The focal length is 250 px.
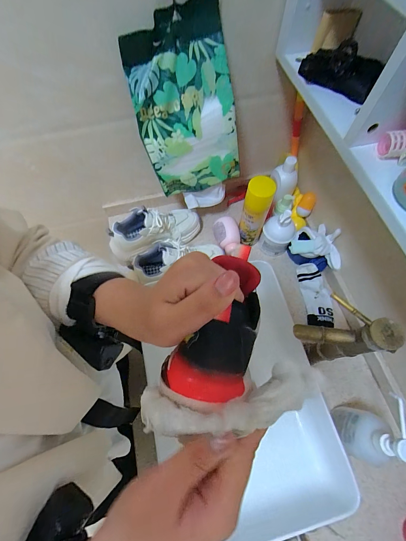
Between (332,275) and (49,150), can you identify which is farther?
(332,275)

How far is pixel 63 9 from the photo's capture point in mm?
374

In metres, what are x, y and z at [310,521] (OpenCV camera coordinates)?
(0.179, 0.417, 0.413)

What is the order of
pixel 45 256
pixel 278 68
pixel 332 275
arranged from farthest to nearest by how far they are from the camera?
pixel 332 275 > pixel 278 68 > pixel 45 256

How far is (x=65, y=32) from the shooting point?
0.403 meters

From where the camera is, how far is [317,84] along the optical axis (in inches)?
16.10

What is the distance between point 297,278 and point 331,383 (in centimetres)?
26.4

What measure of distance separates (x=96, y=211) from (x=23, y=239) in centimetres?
55.2

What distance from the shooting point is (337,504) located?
422 millimetres

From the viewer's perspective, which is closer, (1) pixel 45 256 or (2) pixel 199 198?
(1) pixel 45 256

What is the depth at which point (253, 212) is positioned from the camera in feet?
1.943

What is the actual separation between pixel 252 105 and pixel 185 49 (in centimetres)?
20.5

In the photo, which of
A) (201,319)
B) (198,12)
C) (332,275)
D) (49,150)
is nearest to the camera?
(201,319)

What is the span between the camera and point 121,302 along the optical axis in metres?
0.221

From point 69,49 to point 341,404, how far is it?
0.881 m

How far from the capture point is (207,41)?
422 millimetres

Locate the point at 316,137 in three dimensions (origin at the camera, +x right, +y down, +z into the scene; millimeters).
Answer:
(283, -332, 619)

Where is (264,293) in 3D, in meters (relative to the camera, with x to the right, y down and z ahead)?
(0.155, 0.057, 0.621)

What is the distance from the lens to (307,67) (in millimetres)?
404

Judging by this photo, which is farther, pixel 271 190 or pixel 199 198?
pixel 199 198

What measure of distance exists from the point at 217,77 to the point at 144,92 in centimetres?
13.6

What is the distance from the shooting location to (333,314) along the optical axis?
2.100ft

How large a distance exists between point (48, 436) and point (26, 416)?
0.123ft
